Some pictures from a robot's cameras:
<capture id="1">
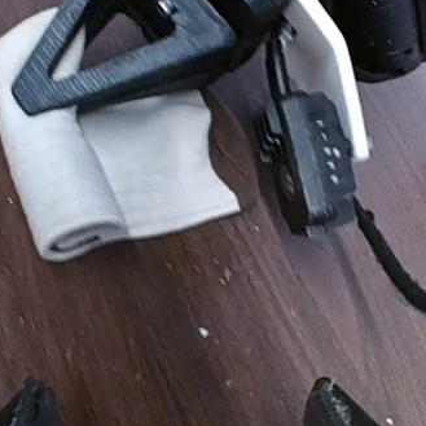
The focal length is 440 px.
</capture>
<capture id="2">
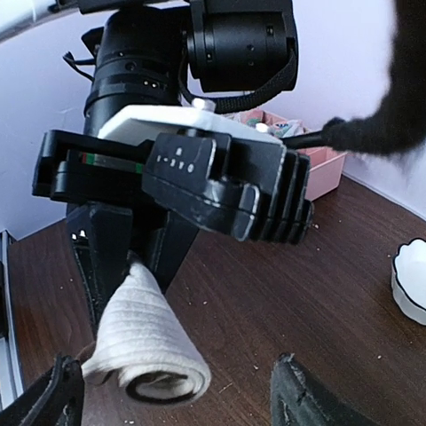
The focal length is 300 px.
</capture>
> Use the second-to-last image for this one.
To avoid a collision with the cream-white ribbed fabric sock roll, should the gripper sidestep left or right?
right
